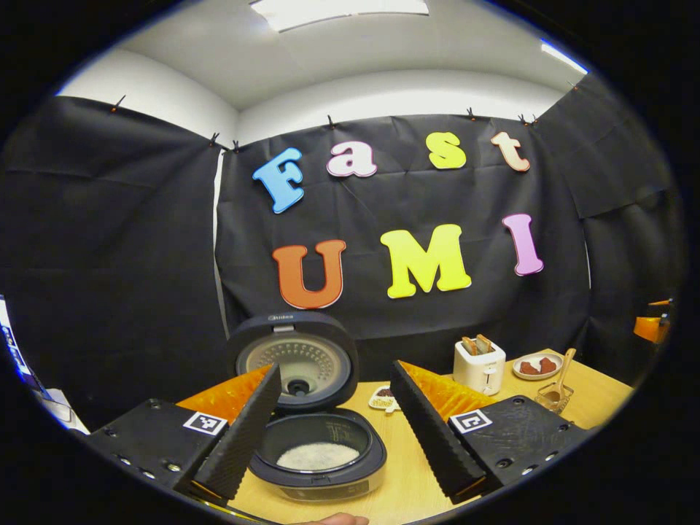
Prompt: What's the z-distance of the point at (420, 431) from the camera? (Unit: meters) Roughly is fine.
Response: ~0.08 m.

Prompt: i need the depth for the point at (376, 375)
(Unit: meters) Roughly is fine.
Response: ~0.82 m.

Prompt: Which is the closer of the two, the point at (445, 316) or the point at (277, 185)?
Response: The point at (445, 316).

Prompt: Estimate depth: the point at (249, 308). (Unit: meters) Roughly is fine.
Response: ~0.91 m.

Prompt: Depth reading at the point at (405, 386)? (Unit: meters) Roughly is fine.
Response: ~0.11 m.

